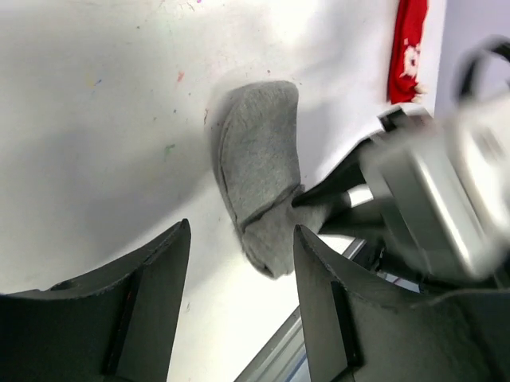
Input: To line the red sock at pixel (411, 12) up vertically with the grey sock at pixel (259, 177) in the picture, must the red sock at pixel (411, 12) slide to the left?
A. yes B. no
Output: A
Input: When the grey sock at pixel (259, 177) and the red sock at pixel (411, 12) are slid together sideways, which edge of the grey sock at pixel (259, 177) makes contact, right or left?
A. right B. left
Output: A
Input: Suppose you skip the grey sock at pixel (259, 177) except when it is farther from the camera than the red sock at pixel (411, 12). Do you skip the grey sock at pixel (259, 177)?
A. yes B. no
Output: A
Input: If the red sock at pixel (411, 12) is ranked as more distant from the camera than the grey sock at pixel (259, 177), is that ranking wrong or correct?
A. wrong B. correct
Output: B
